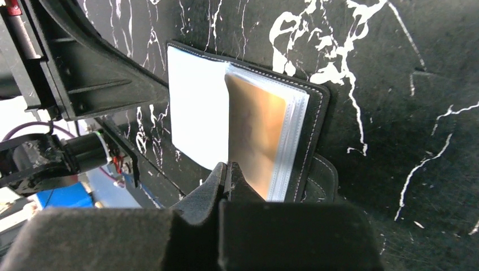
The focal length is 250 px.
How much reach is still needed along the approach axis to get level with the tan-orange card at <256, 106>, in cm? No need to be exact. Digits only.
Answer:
4
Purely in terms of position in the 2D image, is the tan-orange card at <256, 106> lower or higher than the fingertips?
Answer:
higher
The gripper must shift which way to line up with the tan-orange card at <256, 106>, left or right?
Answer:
right
